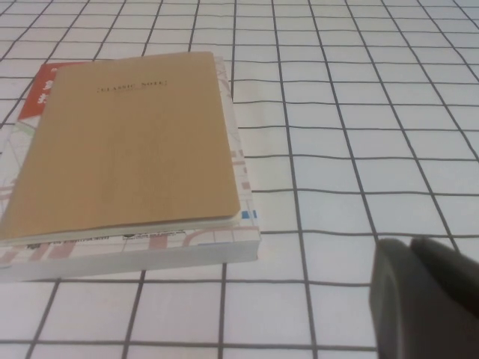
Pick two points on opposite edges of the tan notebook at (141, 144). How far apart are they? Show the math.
True size ~ 13.9 cm
Edge pixels: (27, 155), (226, 137)
Size in the image = sqrt((226 - 27)**2 + (155 - 137)**2) = 200 px
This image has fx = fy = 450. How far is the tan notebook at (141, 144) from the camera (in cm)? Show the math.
Depth = focal length * true size / size in the image = 450 * 13.9 / 200 = 31.3 cm
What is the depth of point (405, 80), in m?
0.442
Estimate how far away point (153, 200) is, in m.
0.277
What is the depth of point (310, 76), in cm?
44.7
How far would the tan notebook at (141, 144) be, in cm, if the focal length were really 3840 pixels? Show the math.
Depth = focal length * true size / size in the image = 3840 * 13.9 / 200 = 266.9 cm
